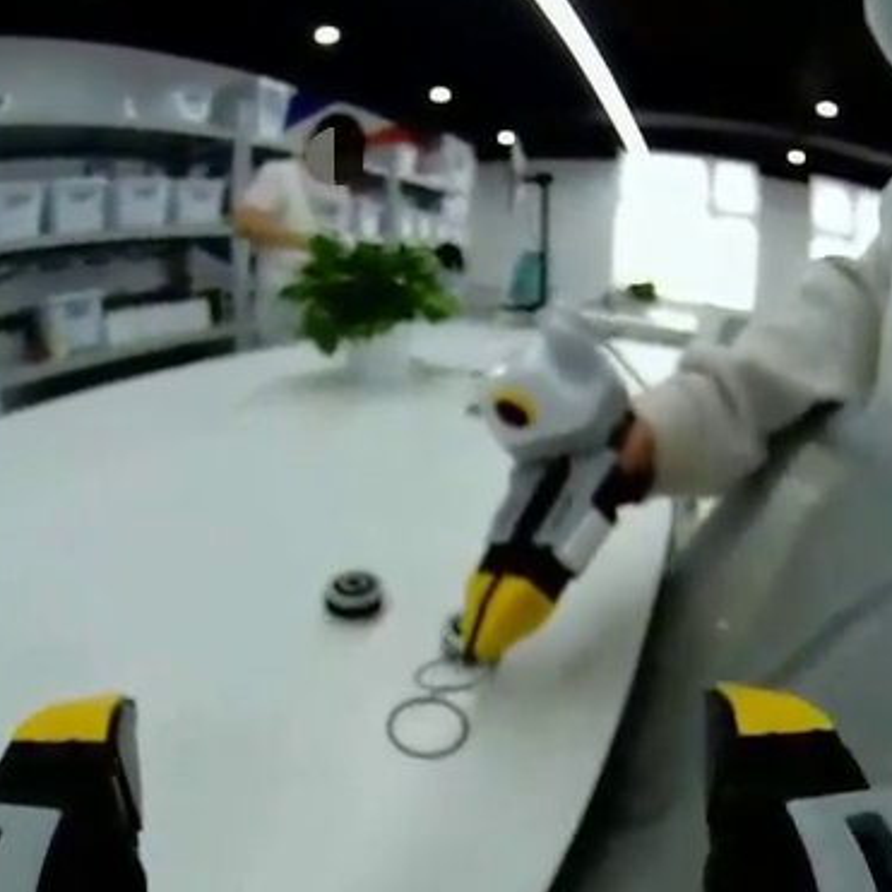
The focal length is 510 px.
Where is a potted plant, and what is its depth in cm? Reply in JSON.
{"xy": [361, 294], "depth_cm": 91.5}
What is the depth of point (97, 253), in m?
2.196
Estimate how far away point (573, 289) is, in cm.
513.0
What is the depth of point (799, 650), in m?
0.174
